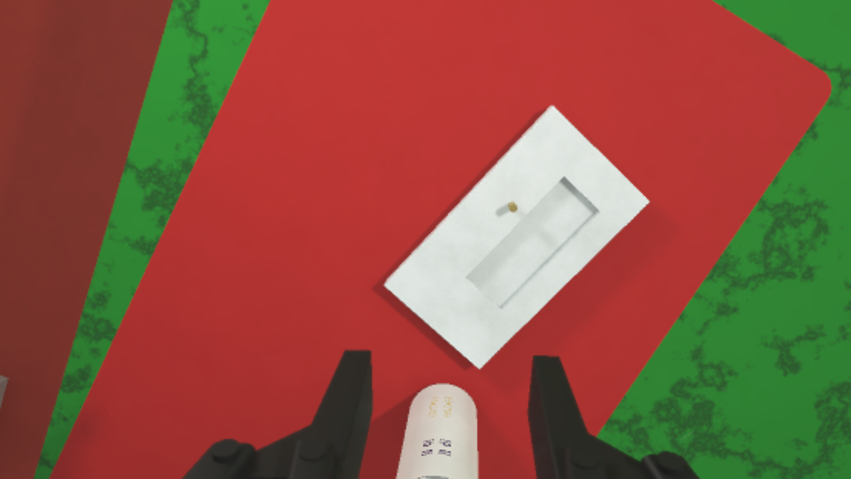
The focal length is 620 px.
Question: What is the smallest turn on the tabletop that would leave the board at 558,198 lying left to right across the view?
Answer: 48 degrees

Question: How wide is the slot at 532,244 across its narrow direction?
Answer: 3.7 cm

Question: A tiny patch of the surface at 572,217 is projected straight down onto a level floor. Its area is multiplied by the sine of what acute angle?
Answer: 90 degrees

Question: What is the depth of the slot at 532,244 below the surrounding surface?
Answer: 0.7 cm

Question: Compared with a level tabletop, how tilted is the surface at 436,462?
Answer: 90 degrees

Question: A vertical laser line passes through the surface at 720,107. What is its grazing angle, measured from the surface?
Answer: 90 degrees

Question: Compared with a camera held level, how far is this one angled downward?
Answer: 77 degrees

